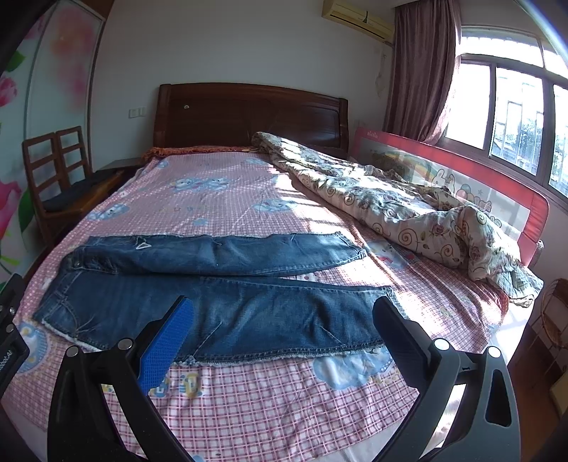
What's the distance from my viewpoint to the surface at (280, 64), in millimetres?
Somewhere near 1572 millimetres.
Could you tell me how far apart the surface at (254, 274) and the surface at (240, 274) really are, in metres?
Roughly 0.027 metres.
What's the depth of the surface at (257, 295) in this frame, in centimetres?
Its depth is about 39.9 centimetres.
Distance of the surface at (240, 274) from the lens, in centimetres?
The surface at (240, 274) sits about 43.3 centimetres away.
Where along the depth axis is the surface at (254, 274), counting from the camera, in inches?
I'd say 17.3 inches.
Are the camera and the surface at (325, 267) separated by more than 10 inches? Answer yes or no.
yes
